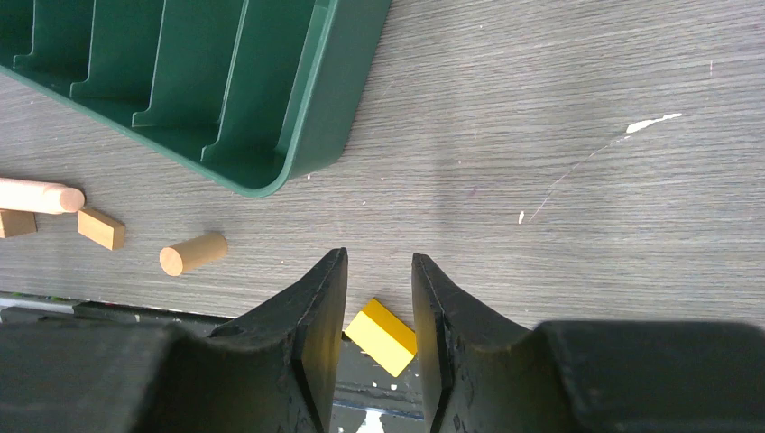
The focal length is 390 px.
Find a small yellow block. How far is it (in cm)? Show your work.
Pixel: (381, 334)
Endpoints: (357, 314), (411, 361)
Size in pixels = sqrt((411 - 357)**2 + (361 - 314)**2) = 72 px
Real size ~ 5.1 cm
Distance from the camera = focal length * real size / size in pixels = 390 * 5.1 / 72 = 27.6 cm
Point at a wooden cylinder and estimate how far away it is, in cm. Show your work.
Pixel: (192, 253)
Endpoints: (162, 265), (227, 243)
Size in pixels = sqrt((227 - 162)**2 + (265 - 243)**2) = 69 px
Real size ~ 5.4 cm
Distance from the camera = focal length * real size / size in pixels = 390 * 5.4 / 69 = 30.5 cm
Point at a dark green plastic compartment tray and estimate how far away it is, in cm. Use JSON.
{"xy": [161, 58], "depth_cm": 25.2}
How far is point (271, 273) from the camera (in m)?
0.337
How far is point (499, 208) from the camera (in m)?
0.259
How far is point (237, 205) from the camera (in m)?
0.334
